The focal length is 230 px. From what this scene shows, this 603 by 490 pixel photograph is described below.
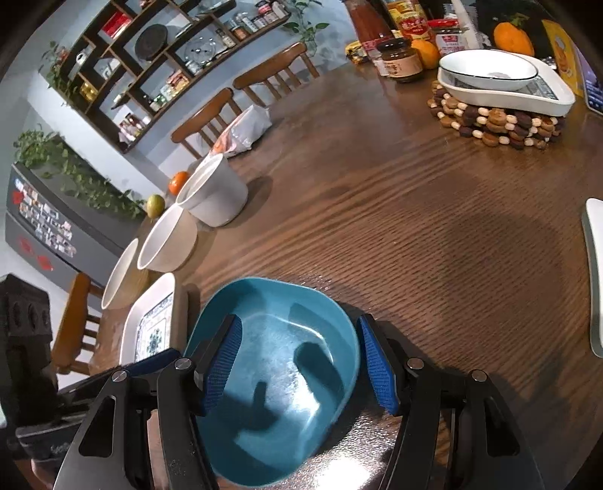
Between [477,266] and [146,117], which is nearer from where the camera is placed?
[477,266]

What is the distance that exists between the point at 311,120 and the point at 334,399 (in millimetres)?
373

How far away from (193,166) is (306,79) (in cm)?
95.1

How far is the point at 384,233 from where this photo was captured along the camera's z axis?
5.88 inches

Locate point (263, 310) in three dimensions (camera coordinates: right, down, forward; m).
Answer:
(-0.026, 0.039, 0.166)

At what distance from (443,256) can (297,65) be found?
1.404 m

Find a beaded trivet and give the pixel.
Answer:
[497,120]

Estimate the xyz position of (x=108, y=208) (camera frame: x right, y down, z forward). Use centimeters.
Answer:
(-119.1, -31.0, 106.3)

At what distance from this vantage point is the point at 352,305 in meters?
0.135

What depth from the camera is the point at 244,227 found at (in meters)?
0.249

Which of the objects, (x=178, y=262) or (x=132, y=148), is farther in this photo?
(x=132, y=148)

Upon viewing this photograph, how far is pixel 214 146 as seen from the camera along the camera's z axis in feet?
1.352

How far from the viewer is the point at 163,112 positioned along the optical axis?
1016 millimetres

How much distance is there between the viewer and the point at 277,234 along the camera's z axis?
0.686 ft

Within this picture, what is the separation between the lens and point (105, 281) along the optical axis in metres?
1.171

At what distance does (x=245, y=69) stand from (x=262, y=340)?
144.1 cm

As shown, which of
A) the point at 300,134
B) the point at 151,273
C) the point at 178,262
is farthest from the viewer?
the point at 151,273

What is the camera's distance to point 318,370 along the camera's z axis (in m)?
0.122
